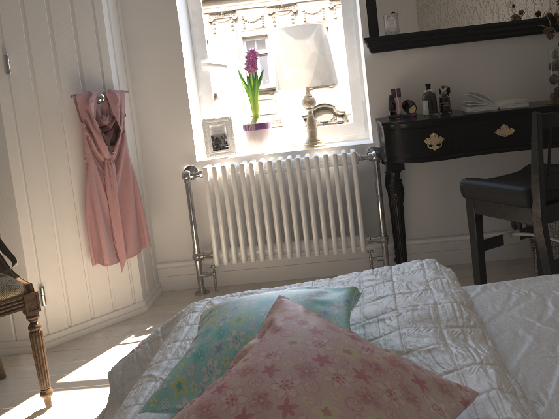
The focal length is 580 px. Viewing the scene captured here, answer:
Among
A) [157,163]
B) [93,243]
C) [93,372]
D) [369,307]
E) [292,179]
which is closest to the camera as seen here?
[369,307]

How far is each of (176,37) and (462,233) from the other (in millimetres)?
1841

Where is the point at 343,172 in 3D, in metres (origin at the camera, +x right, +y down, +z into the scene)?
(0.32, -0.19, 2.90)

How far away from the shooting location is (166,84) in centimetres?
303

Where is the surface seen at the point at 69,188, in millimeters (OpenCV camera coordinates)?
(-965, -100, 2687)

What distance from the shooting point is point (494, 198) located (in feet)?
7.12

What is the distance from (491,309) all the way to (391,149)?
1.42 metres

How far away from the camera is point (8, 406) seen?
7.29ft

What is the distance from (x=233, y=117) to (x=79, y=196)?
3.25ft

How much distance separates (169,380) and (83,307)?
1.94 m

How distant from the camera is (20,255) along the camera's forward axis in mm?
2594

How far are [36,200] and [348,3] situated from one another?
1.89m

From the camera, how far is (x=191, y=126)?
3.07m

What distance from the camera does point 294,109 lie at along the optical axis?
3.26 m

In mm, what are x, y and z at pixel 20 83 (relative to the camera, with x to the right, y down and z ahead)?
(-1129, -550, 2497)

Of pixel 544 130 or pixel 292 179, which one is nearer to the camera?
pixel 544 130

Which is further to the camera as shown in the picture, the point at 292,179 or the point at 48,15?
the point at 292,179

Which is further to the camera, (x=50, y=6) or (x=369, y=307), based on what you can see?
(x=50, y=6)

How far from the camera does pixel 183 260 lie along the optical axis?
10.6ft

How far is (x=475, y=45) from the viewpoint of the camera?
286 centimetres

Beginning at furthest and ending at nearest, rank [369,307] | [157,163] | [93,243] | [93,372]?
1. [157,163]
2. [93,243]
3. [93,372]
4. [369,307]

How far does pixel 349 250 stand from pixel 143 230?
1074 mm

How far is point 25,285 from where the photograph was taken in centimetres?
211
